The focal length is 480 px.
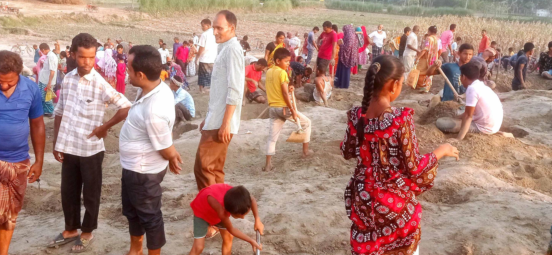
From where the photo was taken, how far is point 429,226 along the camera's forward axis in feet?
13.7

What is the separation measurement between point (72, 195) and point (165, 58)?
9.77 m

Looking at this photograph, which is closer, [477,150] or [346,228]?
[346,228]

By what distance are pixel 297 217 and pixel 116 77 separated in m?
7.99

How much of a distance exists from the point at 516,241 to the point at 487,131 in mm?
2699

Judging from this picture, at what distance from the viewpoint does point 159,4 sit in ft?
116

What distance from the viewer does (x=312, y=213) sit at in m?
4.44

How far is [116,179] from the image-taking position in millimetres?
5923

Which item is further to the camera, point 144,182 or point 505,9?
point 505,9

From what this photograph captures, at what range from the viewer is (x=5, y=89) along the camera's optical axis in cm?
299

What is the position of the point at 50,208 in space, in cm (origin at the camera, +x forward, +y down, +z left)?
(505, 88, 246)

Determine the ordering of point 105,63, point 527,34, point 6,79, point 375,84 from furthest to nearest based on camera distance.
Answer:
point 527,34 → point 105,63 → point 6,79 → point 375,84

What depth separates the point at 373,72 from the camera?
8.18 feet

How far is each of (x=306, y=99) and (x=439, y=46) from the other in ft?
14.9

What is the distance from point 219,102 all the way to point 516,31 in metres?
19.7

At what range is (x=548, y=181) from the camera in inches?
217

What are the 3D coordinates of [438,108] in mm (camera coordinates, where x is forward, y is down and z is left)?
(7396, -297, -2468)

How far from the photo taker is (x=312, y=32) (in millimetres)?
15646

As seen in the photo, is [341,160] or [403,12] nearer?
[341,160]

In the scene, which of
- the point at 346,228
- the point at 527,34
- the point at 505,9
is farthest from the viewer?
the point at 505,9

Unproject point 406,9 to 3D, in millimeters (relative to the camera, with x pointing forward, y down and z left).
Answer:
(49697, -12132, -13305)

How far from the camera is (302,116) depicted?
600 centimetres

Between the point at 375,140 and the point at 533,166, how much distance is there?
4172 mm
